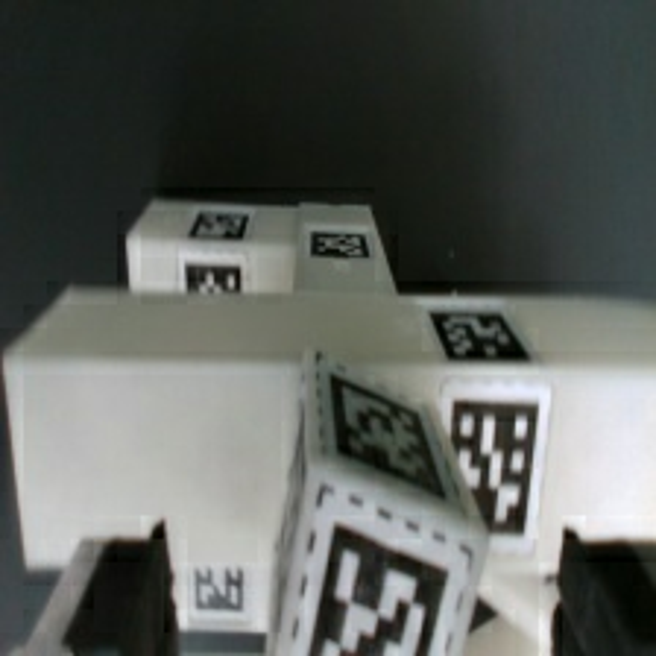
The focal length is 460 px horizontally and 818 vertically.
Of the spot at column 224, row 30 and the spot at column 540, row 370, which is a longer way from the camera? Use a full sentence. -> The spot at column 224, row 30 is the more distant one.
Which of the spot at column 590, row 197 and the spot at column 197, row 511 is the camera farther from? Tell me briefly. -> That would be the spot at column 590, row 197.
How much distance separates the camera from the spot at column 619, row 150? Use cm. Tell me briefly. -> Maybe 20.2 cm.
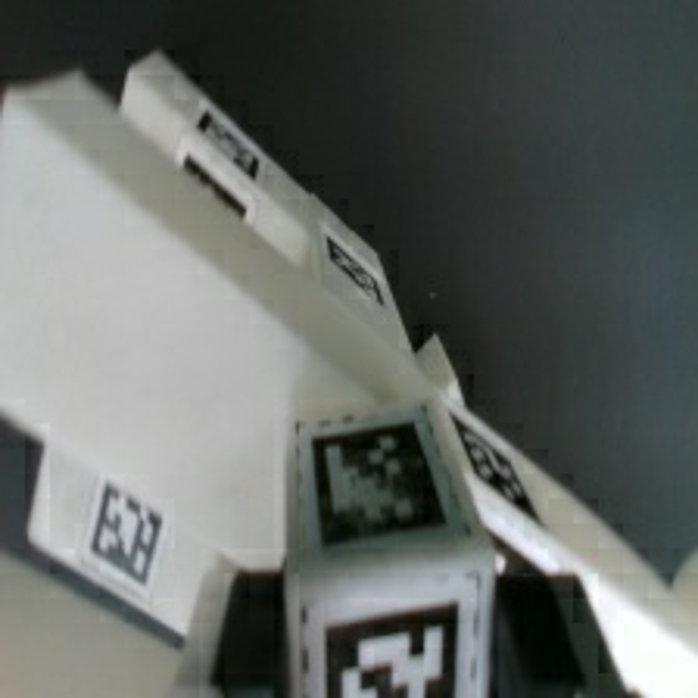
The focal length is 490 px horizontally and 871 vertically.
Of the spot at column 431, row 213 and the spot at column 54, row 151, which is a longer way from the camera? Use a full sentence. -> The spot at column 431, row 213 is the more distant one.
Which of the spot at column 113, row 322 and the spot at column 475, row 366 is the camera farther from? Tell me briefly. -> That would be the spot at column 475, row 366.
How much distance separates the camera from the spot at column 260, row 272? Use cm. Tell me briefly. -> Maybe 10.5 cm.
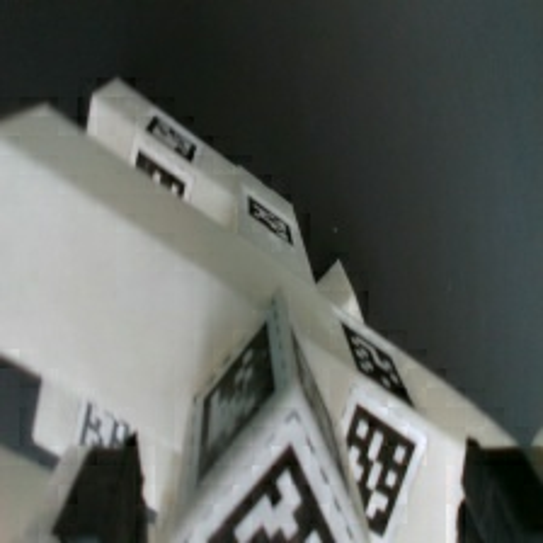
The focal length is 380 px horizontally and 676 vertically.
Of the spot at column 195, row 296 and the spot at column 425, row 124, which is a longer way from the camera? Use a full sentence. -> The spot at column 425, row 124 is the more distant one.
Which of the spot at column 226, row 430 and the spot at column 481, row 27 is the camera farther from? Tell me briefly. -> That would be the spot at column 481, row 27.
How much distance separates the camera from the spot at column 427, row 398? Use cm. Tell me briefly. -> Maybe 12.1 cm.
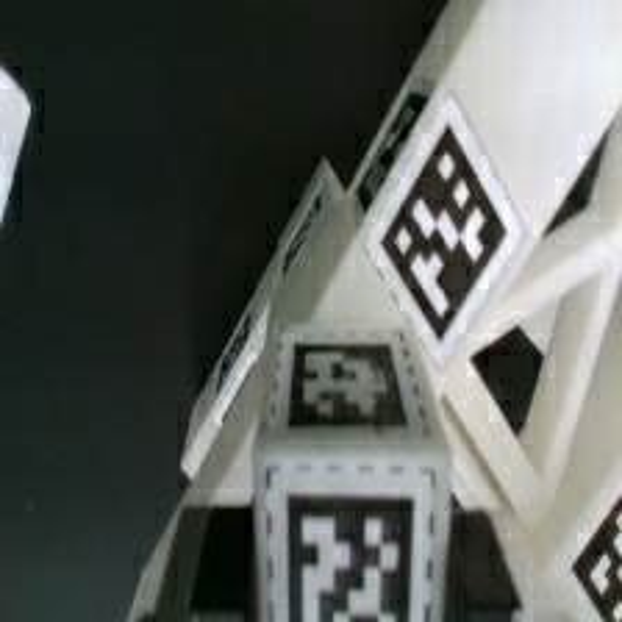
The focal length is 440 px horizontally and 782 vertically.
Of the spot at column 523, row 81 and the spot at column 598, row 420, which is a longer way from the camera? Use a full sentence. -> The spot at column 598, row 420 is the more distant one.
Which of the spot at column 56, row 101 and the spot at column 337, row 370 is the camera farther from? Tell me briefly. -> That would be the spot at column 56, row 101.
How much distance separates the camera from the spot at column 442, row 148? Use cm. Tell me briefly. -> Maybe 9.4 cm.
